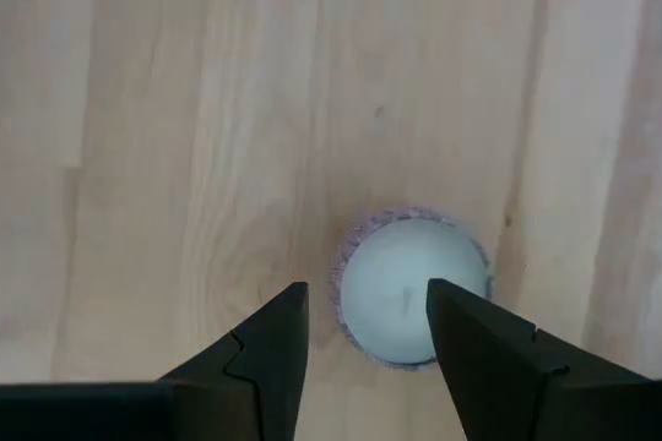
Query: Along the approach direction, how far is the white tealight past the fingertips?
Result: 3.0 cm
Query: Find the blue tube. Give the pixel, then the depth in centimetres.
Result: no blue tube visible
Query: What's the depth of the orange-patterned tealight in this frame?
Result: not in view
